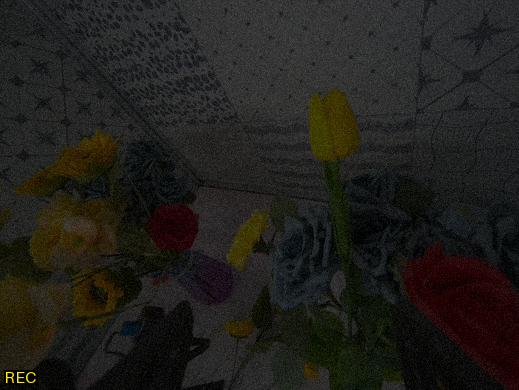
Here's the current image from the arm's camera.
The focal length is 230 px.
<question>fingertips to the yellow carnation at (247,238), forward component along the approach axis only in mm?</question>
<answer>Something like 147 mm.</answer>
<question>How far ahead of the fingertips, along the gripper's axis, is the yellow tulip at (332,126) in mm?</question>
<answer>That'd be 85 mm.</answer>
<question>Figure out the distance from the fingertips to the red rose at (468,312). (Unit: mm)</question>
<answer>93 mm away.</answer>
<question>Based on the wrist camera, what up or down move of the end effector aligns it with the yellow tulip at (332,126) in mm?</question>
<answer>About 53 mm up.</answer>
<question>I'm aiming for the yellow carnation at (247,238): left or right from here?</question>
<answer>left</answer>
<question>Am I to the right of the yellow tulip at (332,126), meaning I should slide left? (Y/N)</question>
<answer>N</answer>
